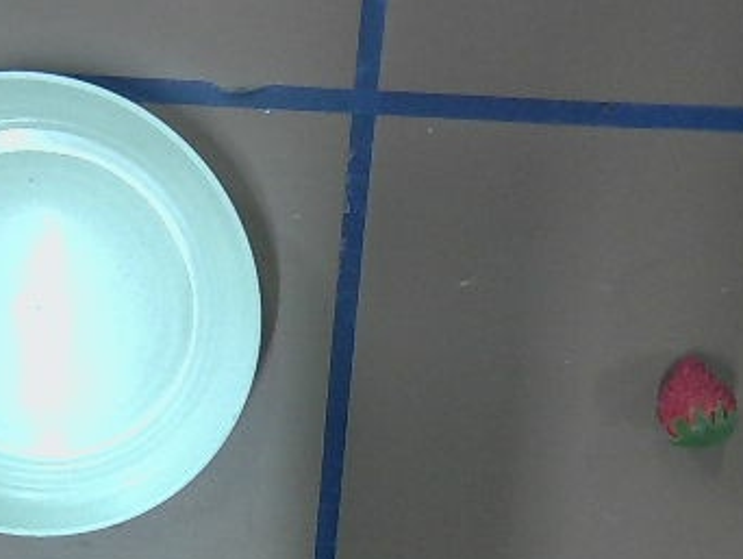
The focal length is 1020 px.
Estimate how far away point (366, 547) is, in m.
0.481
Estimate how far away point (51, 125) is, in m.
0.421
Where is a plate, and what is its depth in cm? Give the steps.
Location: (27, 283)
Edge pixels: (27, 72), (27, 533)
Span in pixels = 533 - 72 = 461 px
Real span ≈ 20.0 cm
Depth = focal length · real span / span in pixels = 1020 · 20.0 / 461 = 44.3 cm
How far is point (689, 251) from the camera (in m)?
0.437
